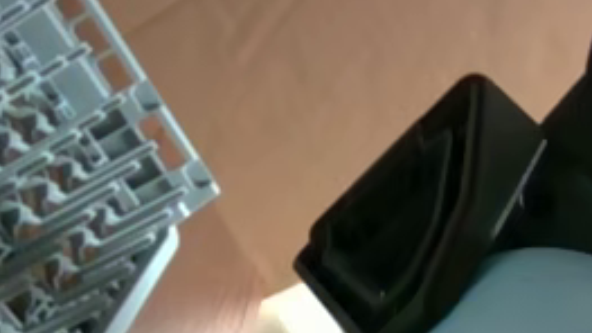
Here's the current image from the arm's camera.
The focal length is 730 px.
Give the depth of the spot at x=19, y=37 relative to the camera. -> 73.6 centimetres
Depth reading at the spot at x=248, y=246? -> 104.1 centimetres
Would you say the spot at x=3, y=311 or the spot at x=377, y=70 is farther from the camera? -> the spot at x=377, y=70
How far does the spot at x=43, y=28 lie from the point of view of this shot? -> 73.9 centimetres
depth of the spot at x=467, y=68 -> 90.6 centimetres
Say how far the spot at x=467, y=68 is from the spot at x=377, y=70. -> 11.1 centimetres
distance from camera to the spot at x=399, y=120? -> 94.2 centimetres
